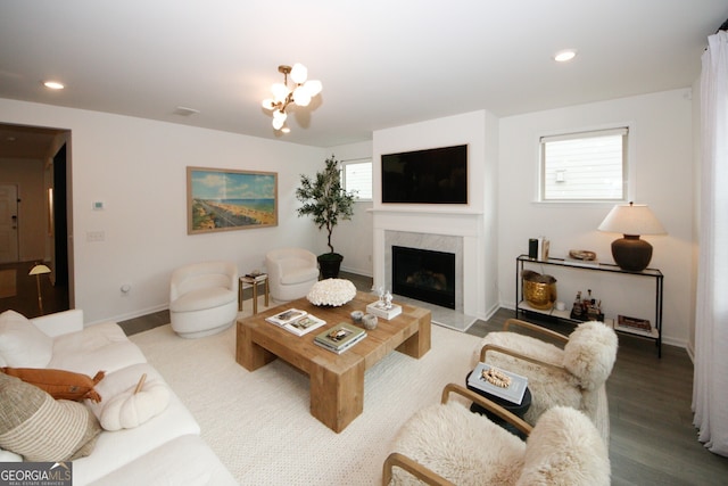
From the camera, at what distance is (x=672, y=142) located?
3.23m

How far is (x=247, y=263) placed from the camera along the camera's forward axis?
18.2 ft

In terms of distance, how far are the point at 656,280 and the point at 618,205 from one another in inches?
33.9

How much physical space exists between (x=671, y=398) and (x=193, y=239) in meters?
5.72

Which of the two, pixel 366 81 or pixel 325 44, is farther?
pixel 366 81

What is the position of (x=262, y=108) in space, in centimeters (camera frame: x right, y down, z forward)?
(-125, -164, 380)

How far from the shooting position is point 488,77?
9.47 feet

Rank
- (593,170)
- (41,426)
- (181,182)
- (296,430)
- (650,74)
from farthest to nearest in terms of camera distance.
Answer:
(181,182), (593,170), (650,74), (296,430), (41,426)

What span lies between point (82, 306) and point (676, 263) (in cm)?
682

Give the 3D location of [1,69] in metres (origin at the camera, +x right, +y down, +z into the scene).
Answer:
(-3.05, -1.46, 2.62)

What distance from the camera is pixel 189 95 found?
10.7 ft

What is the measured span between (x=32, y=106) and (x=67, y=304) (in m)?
2.76

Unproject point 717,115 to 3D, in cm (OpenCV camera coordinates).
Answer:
(219, -79, 193)

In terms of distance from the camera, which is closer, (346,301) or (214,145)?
(346,301)

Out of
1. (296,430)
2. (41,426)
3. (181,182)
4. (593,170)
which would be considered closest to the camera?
(41,426)

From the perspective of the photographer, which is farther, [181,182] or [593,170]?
[181,182]

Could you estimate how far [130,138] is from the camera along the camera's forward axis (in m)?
4.09

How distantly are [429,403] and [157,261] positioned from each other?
4.14 m

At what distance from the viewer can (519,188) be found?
13.8 feet

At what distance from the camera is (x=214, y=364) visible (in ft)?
9.61

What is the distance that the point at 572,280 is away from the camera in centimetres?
392

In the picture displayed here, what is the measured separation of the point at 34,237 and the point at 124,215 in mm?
6830

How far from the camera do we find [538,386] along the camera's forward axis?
1.96 meters
